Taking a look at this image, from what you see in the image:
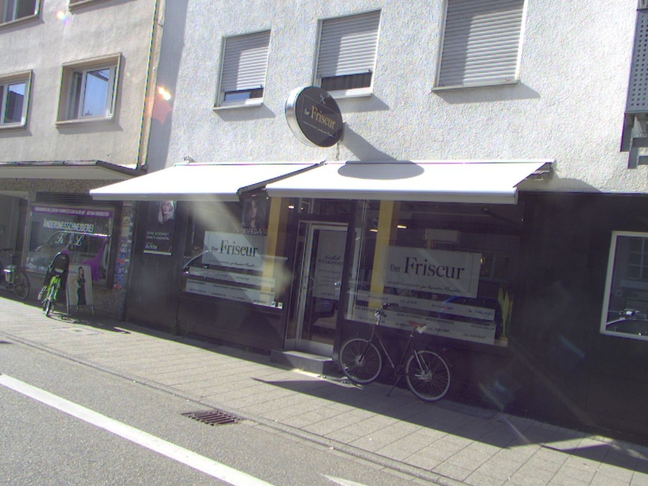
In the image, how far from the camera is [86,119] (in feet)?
44.0

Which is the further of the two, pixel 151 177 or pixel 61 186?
pixel 61 186

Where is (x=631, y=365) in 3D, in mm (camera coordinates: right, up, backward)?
(3566, -1364, -6217)

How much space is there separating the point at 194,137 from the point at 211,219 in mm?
2015

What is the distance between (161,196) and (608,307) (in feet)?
20.6

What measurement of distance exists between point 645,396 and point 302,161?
5.99 m

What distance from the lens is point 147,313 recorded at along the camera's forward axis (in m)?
11.0

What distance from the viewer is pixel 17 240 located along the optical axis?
16869mm

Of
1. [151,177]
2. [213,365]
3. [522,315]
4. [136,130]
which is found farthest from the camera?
[136,130]

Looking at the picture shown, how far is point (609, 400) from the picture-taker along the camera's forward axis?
631 cm

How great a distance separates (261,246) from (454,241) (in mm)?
4736

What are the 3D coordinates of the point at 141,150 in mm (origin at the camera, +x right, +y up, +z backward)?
(-3777, 1822, -11687)

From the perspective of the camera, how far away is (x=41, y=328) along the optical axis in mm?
9940

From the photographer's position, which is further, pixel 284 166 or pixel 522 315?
pixel 284 166

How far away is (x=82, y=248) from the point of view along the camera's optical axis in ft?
44.3

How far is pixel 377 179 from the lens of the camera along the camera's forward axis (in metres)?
7.31

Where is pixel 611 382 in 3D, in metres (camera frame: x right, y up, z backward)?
(3.39, -1.58, -6.33)

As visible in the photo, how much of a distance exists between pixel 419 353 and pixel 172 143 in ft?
22.3

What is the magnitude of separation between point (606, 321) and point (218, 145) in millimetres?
7204

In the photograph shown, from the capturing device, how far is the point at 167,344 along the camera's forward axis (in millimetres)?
9574

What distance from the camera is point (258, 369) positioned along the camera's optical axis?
8.29 metres

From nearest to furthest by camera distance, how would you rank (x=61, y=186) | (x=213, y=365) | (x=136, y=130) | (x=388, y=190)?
(x=388, y=190), (x=213, y=365), (x=136, y=130), (x=61, y=186)

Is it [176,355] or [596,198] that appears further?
[176,355]
